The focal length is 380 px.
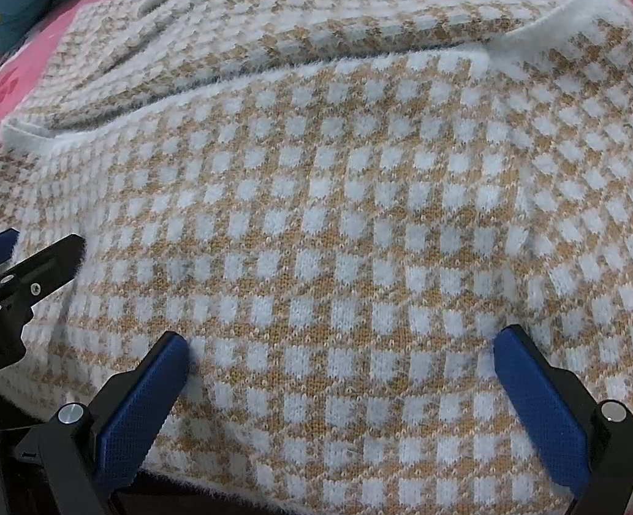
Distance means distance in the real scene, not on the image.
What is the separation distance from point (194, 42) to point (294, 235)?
113 mm

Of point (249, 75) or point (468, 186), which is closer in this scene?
point (468, 186)

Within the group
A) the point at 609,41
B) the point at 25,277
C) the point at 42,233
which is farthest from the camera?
the point at 42,233

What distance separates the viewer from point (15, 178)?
7.69 inches

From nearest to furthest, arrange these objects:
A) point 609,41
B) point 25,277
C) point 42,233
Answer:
point 609,41 → point 25,277 → point 42,233

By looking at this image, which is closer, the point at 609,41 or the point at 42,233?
the point at 609,41

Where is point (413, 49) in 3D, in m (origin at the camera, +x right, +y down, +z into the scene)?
(0.037, -0.079, 0.126)

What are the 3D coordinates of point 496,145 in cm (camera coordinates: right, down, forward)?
(6.1, -3.7, 11.4)

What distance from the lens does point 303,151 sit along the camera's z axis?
12.6cm

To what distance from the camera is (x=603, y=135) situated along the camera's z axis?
0.10 m

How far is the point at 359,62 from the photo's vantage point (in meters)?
0.13

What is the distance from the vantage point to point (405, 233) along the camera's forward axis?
4.57 inches

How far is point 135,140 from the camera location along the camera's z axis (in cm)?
14.7

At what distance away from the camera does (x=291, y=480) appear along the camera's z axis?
0.10m

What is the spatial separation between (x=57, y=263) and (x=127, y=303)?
4.8cm

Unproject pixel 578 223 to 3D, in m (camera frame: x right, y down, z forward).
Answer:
(0.085, -0.010, 0.101)

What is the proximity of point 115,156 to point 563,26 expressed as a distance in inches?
7.70

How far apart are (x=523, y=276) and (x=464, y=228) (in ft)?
0.08

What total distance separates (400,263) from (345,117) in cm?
5.5

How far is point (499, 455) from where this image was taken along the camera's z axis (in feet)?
0.29

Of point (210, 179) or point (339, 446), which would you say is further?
point (210, 179)

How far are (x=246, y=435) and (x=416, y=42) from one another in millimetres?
150

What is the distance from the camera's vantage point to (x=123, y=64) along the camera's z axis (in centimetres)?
18.3
